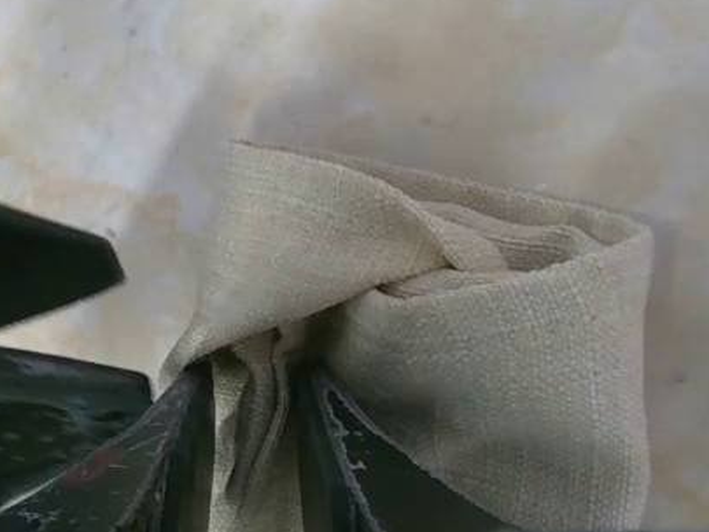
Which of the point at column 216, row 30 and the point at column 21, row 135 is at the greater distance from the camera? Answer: The point at column 21, row 135.
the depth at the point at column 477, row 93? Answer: 14.1 centimetres.
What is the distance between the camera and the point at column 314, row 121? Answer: 15.6 centimetres.
